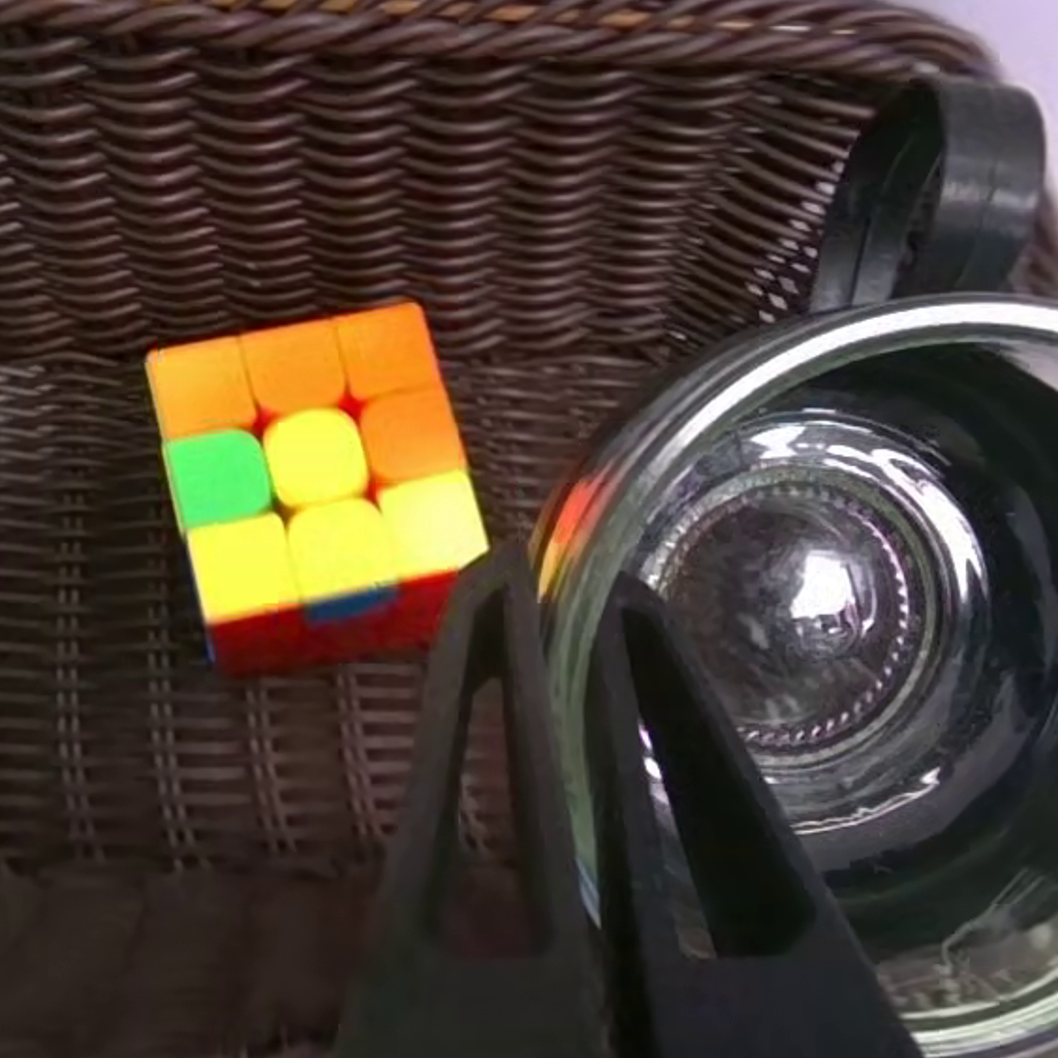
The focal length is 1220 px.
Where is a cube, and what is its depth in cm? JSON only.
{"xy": [312, 446], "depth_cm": 23.2}
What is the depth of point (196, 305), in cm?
28.4
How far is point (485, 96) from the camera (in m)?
0.234
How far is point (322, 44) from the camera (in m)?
0.218
